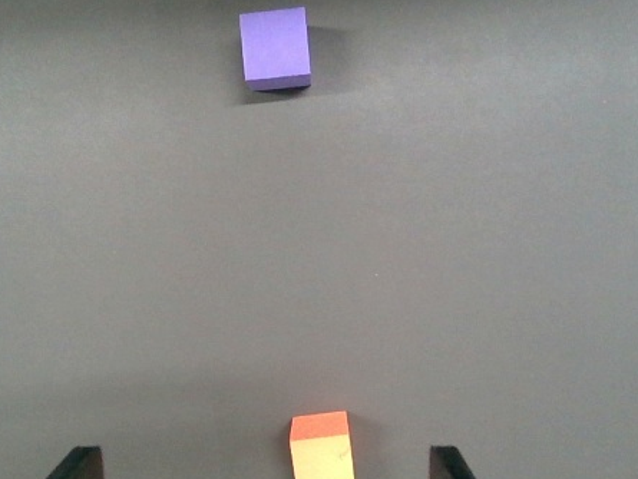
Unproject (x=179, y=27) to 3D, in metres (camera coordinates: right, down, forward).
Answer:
(-0.144, -0.218, 0.576)

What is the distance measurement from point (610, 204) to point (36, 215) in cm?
61.0

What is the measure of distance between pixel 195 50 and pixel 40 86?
0.171 meters

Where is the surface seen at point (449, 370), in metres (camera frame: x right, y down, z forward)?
(0.141, 0.143, 0.604)

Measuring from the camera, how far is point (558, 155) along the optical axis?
583mm

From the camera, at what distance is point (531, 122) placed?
0.580m

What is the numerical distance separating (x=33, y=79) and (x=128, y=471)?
0.448 metres

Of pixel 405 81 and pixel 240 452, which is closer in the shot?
pixel 405 81

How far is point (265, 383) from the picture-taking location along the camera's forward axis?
1.993 feet

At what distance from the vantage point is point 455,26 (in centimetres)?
57.3

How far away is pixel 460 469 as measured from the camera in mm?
133

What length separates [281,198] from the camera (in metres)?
0.590

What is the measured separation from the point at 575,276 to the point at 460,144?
0.185 metres

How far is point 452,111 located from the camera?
0.580m

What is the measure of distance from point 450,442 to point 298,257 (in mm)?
266

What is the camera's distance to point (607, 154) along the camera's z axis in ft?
1.909

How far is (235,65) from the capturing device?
1.898 ft

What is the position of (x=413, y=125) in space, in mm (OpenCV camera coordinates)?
(96, -116, 582)

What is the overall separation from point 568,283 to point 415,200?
185 mm
